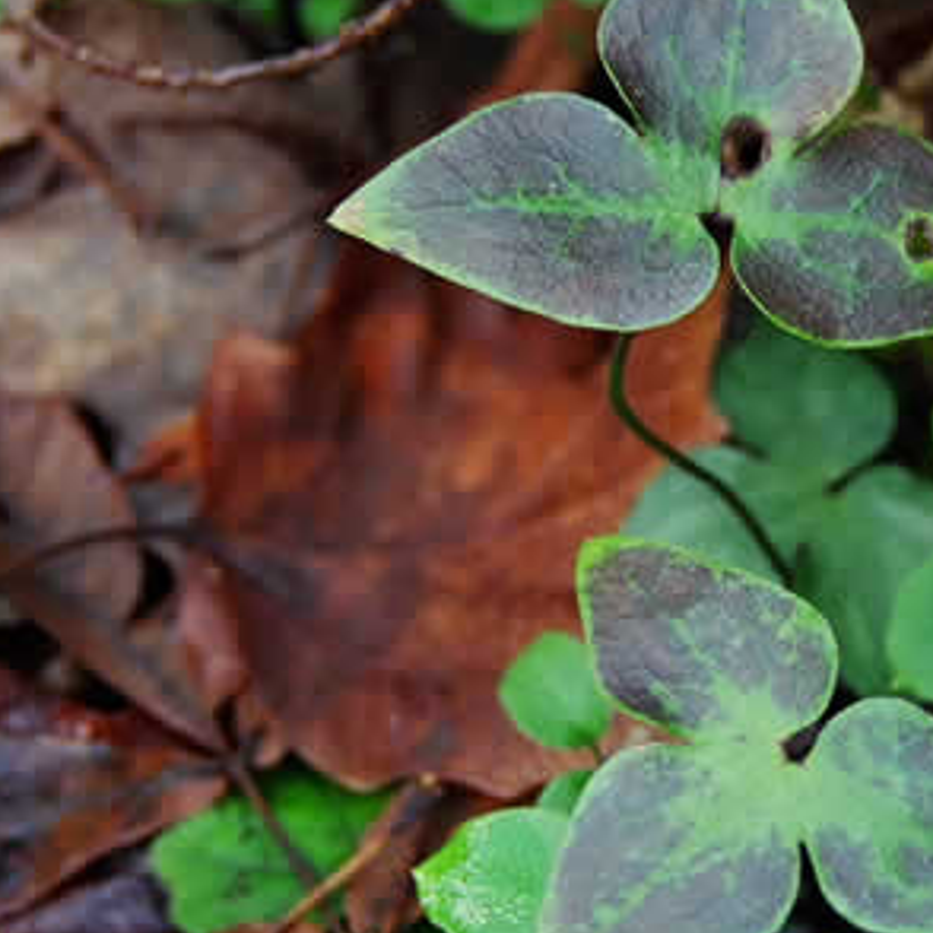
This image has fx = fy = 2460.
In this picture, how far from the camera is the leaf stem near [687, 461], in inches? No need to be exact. 9 in
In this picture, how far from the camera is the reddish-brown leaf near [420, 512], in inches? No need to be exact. 11 in
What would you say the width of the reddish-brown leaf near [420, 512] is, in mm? 53 mm
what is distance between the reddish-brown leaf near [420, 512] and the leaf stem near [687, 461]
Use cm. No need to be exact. 4 cm
